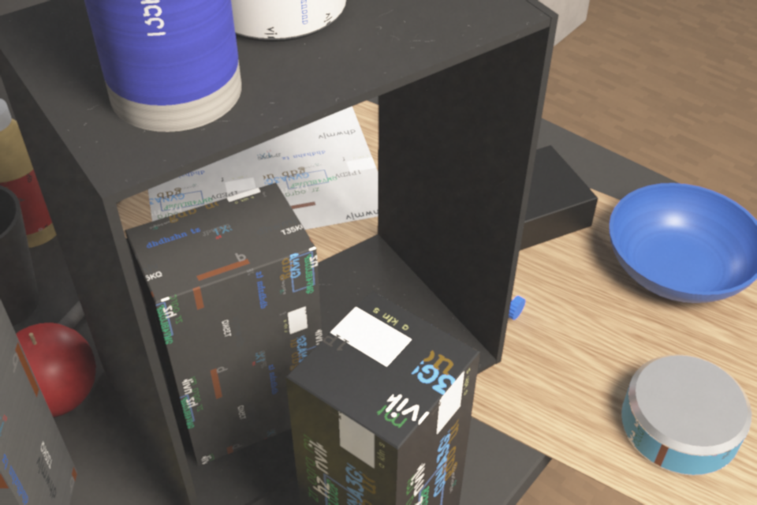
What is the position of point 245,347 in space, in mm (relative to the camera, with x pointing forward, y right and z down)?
(588, -84, 60)

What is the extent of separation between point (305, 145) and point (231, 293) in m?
0.37

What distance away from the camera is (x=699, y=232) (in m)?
0.81

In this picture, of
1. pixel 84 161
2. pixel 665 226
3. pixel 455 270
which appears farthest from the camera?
pixel 665 226

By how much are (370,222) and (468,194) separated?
193 mm

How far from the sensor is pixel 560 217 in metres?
0.80

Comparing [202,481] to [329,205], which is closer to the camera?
[202,481]

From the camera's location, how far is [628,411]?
66.5 centimetres

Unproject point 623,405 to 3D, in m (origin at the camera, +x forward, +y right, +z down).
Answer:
(0.684, 0.180, 0.112)

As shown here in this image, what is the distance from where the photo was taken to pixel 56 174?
491 mm

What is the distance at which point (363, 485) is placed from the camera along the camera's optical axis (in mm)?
495

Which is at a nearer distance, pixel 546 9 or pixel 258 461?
pixel 546 9

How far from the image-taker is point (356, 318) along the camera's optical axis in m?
0.50

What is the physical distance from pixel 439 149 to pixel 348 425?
258 mm

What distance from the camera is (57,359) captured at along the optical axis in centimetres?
65.1

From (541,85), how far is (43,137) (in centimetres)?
27.1

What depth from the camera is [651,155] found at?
2.16 metres
